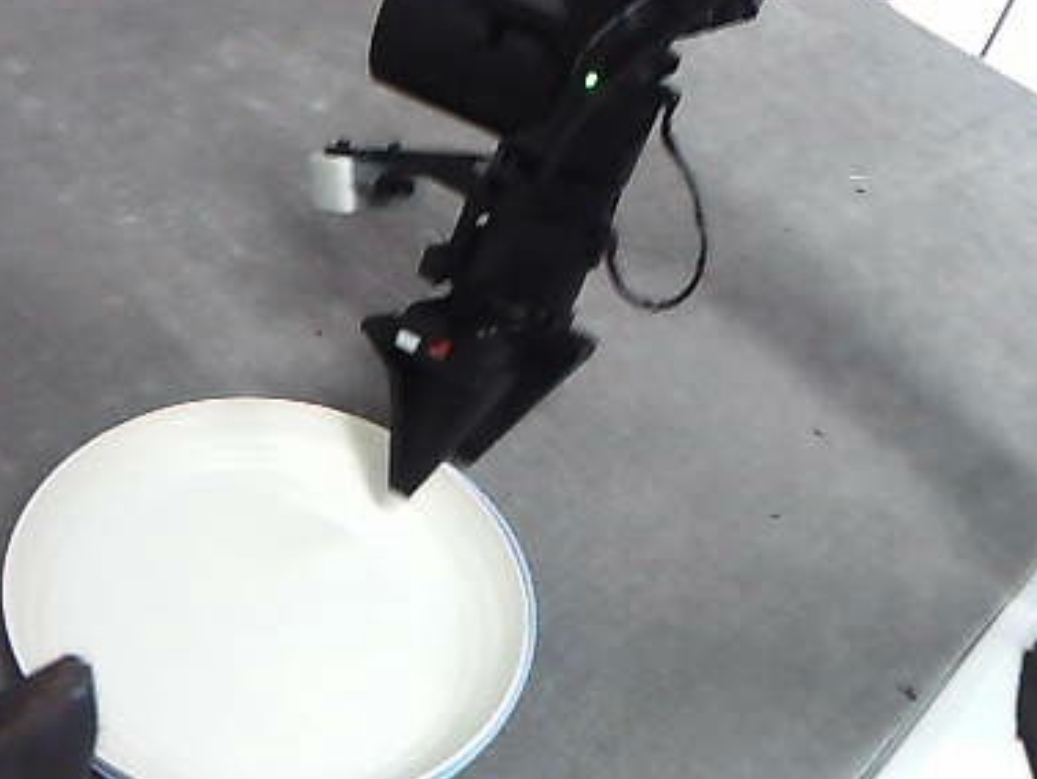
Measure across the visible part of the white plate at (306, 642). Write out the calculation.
Physical size ≈ 20.8 cm
Opposite edges: (4, 615), (535, 615)
Size in pixels = 535 - 4 = 531 px
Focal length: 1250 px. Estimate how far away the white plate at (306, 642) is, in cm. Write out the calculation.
Depth = focal length · physical size / size in pixels = 1250 · 20.8 / 531 = 49.0 cm
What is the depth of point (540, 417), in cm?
64.1
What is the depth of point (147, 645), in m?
0.497
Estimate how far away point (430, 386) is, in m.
0.532
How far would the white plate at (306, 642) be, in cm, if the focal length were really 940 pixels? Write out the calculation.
Depth = focal length · physical size / size in pixels = 940 · 20.8 / 531 = 36.8 cm
